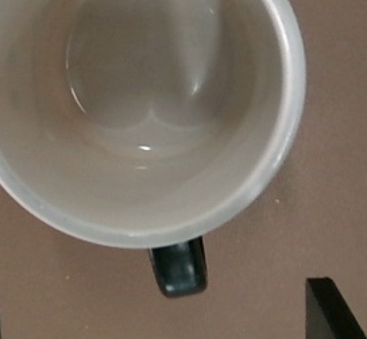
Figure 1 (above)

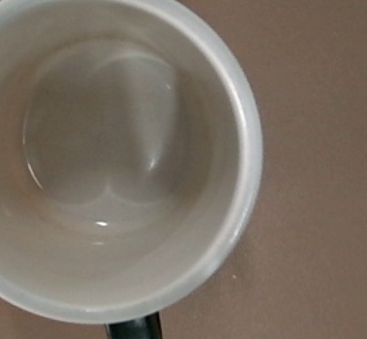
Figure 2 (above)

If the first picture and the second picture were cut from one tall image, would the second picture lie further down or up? Up.
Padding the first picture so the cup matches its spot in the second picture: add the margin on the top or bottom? Top.
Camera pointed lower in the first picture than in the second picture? Yes.
